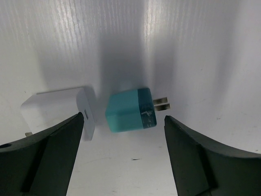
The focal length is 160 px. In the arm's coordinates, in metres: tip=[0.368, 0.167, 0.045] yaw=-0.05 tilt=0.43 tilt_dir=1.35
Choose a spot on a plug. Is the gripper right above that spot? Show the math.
Plug: at (130, 109)
Spot straight below the gripper: (123, 118)
Error right in the picture ≈ 0.006 m
Error up in the picture ≈ 0.010 m
Picture right, in the arm's axes = (cos(yaw), sin(yaw)) = (cos(-0.05), sin(-0.05)) = (0.999, -0.050)
Picture up, in the arm's axes = (-sin(yaw), cos(yaw)) = (0.050, 0.999)
Move = error right · picture right + error up · picture up = 0.006 · (0.999, -0.050) + 0.010 · (0.050, 0.999) = (0.006, 0.010) m
Target = tip + move = (0.368, 0.167) + (0.006, 0.010) = (0.374, 0.177) m
Distance to move = √(0.006² + 0.010²) = 0.012 m
Lined up (within 0.02 m)? 0.012 < 0.02, so yes
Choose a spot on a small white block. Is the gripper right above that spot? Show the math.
Small white block: at (57, 112)
Spot straight below the gripper: (123, 118)
Error right in the picture ≈ -0.062 m
Error up in the picture ≈ 0.004 m
Picture right, in the arm's axes = (cos(yaw), sin(yaw)) = (cos(-0.05), sin(-0.05)) = (0.999, -0.050)
Picture up, in the arm's axes = (-sin(yaw), cos(yaw)) = (0.050, 0.999)
Move = error right · picture right + error up · picture up = -0.062 · (0.999, -0.050) + 0.004 · (0.050, 0.999) = (-0.062, 0.007) m
Target = tip + move = (0.368, 0.167) + (-0.062, 0.007) = (0.306, 0.174) m
Distance to move = √((-0.062)² + 0.007²) = 0.062 m
Lined up (within 0.02 m)? 0.062 ≥ 0.02, so no
